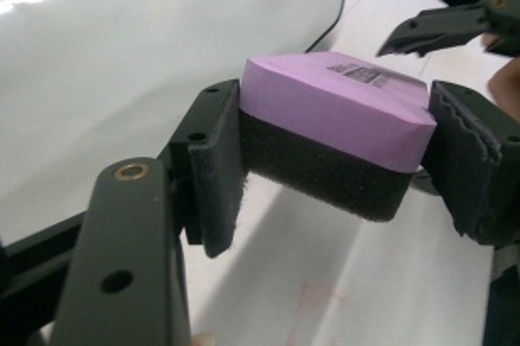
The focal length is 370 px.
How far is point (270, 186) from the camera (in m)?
0.223
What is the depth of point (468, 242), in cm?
26.7
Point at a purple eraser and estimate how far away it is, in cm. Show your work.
Location: (343, 102)
Opposite edges: (247, 66), (429, 134)
Size in pixels = √((429 − 247)² + (134 − 66)²) = 194 px
Physical size ≈ 5.3 cm
Depth = focal length × physical size ÷ size in pixels = 370 × 5.3 ÷ 194 = 10.1 cm
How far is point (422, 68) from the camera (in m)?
0.366
